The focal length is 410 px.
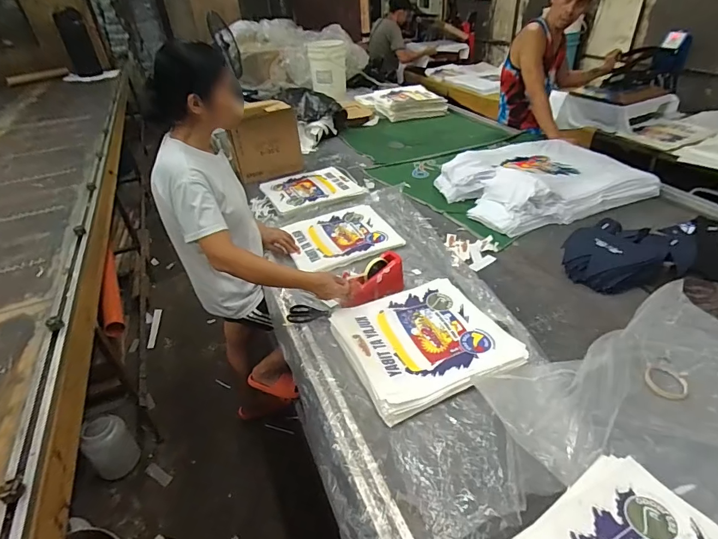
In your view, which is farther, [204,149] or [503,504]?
[204,149]

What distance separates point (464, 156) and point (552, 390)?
1156 mm

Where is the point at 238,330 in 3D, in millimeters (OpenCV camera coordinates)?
(-480, 242, 1614)

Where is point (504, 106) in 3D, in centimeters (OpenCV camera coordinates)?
(85.7, -96.3, 239.4)

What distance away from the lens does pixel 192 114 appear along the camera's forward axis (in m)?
1.02

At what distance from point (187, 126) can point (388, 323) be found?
728 millimetres

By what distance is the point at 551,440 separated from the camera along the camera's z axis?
0.78 metres

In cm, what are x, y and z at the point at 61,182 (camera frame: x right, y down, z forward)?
(-131.4, -38.5, 179.6)

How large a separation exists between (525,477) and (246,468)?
1248 millimetres

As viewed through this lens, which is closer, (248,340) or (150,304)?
(248,340)

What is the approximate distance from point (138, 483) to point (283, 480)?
59.2cm

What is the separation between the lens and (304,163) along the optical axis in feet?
6.67

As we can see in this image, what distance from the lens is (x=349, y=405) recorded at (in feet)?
2.94

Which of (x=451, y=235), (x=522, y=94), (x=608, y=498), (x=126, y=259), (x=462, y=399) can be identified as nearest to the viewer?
(x=608, y=498)

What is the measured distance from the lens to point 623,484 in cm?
72.6

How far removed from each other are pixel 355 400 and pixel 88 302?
922 mm

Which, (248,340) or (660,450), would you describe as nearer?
(660,450)

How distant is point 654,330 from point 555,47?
6.092 ft

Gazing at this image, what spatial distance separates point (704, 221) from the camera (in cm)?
139.4

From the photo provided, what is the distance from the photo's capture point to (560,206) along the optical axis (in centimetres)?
150.5

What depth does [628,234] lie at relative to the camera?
1.41 m

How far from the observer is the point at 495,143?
221.9 cm

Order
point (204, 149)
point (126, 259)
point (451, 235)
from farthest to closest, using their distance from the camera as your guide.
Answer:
point (126, 259) → point (451, 235) → point (204, 149)
